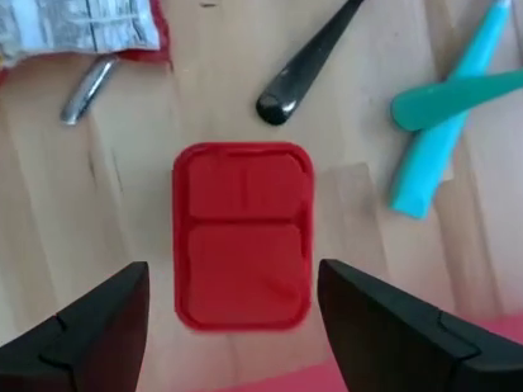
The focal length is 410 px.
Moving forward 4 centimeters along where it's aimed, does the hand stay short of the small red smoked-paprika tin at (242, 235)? No.
